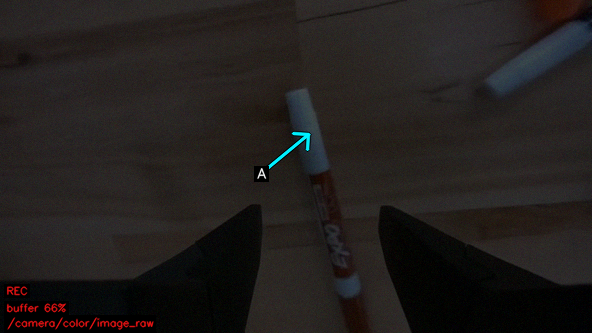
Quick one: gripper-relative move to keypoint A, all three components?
Left 0.6 centimeters; up 2.9 centimeters; forward 1.5 centimeters.
